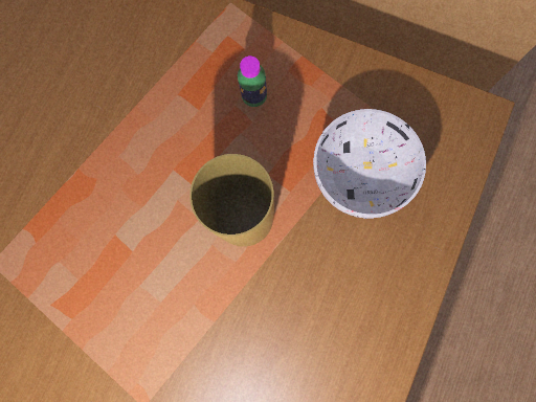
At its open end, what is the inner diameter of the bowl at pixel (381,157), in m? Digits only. 0.16
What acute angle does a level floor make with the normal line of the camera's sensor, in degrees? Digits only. 79
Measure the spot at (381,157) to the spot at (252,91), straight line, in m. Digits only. 0.24
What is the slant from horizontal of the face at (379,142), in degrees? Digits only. 50
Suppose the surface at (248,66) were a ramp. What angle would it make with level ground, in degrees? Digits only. 1
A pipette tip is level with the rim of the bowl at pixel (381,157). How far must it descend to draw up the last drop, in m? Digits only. 0.08
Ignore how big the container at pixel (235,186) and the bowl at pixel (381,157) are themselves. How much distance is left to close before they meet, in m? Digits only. 0.07
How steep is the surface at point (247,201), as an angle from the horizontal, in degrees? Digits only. 0
